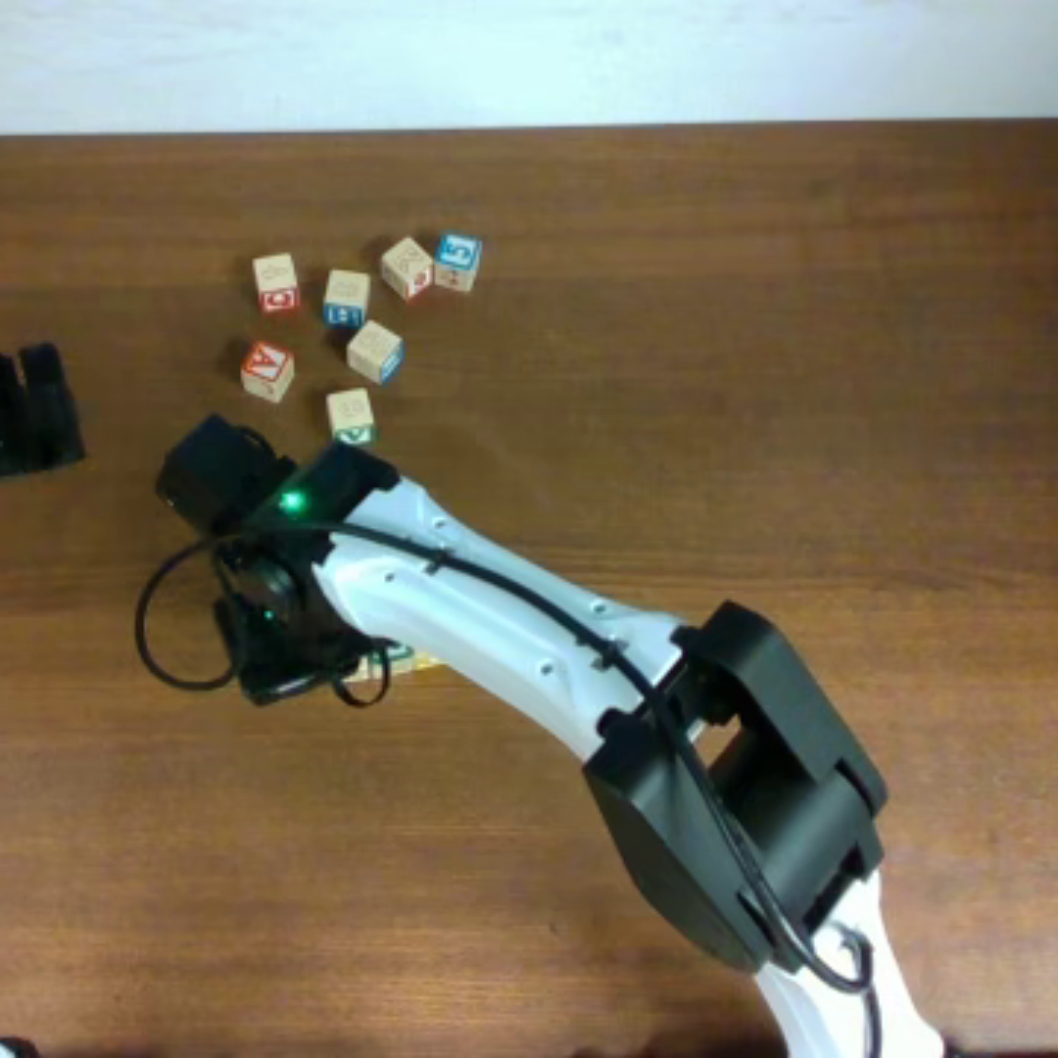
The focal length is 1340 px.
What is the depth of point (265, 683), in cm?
78.8
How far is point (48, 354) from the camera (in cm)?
72.6
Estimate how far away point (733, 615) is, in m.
0.514
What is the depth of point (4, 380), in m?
0.702
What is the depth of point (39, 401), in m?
0.722
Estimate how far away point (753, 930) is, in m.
0.508
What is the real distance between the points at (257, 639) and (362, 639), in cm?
6.3
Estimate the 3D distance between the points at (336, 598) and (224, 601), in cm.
19.4
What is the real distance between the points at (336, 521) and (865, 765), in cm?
25.1
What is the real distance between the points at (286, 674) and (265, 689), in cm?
1.5
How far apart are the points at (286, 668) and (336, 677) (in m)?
0.038
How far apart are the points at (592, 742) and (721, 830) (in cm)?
5.7
